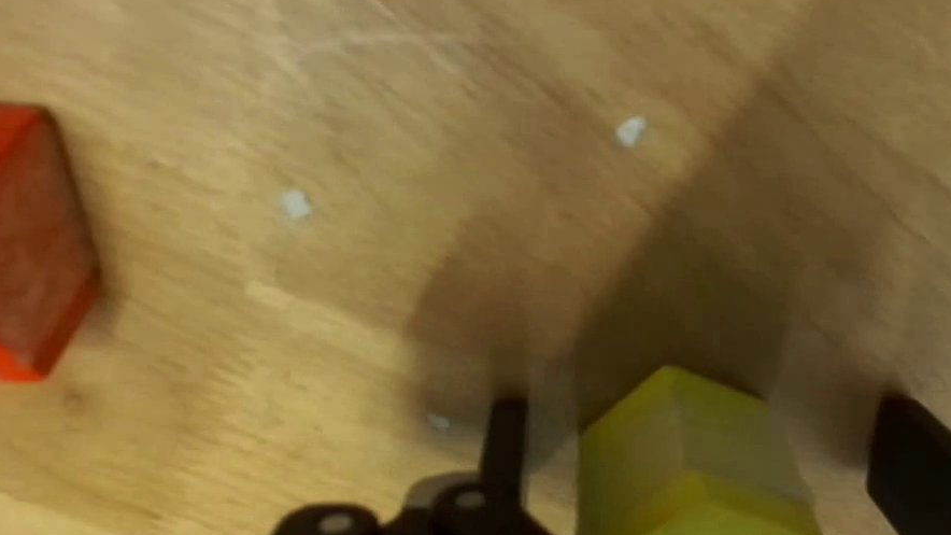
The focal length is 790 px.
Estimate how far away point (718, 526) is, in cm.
12.3
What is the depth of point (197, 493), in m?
0.175
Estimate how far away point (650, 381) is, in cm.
15.7
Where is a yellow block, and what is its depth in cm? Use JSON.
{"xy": [704, 496], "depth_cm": 12.1}
